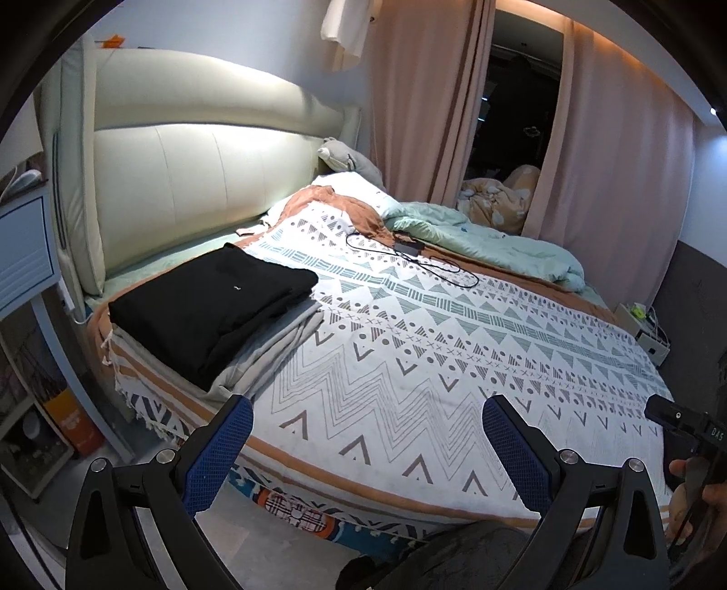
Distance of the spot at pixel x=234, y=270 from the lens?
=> ~49.1 centimeters.
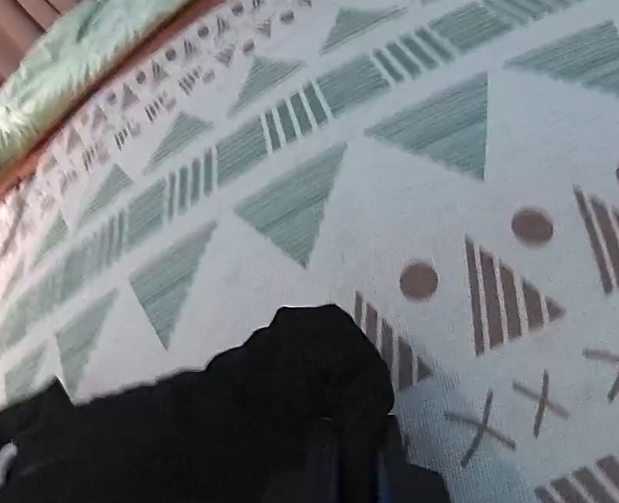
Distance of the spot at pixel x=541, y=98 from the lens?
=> ~18.7 centimeters.
